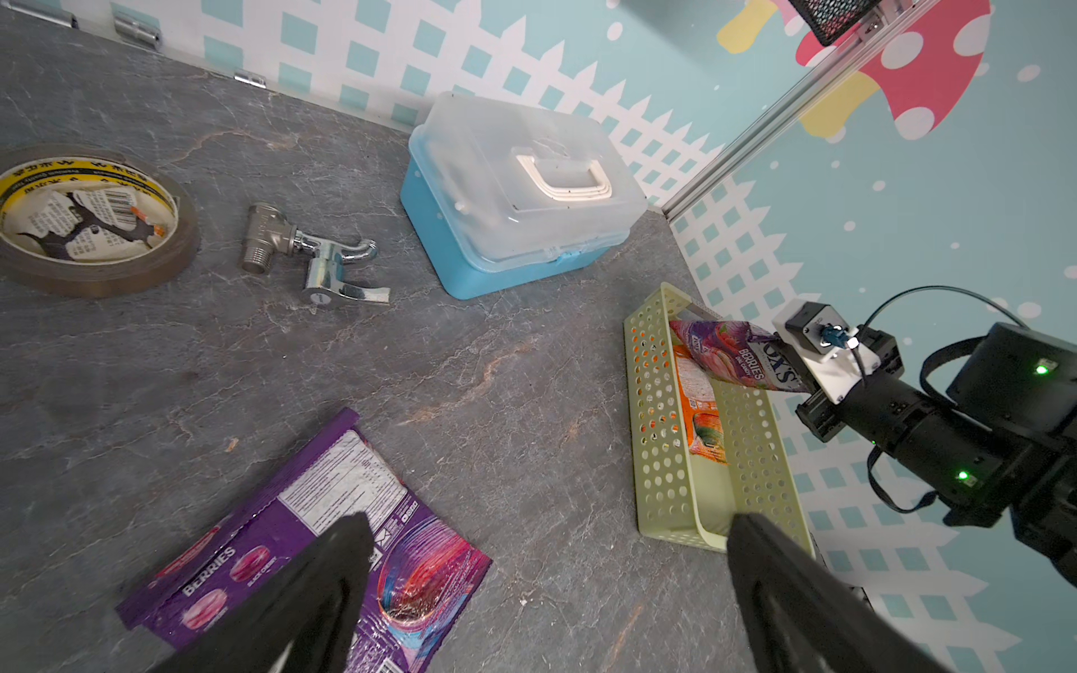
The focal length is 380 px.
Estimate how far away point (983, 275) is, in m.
0.510
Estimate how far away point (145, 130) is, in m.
0.301
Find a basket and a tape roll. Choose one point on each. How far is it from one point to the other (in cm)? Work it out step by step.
Basket: pixel (690, 492), depth ≈ 36.3 cm
Tape roll: pixel (99, 272), depth ≈ 23.4 cm
Gap in the image plane ≈ 45.6 cm
Depth gap = 36.3 - 23.4 = 12.9 cm
Straight-line distance = √(gap in the image plane² + depth gap²) = √(45.6² + 12.9²) = 47.4 cm
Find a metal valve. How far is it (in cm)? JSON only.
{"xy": [271, 234], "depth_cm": 30.0}
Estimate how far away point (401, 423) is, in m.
0.316
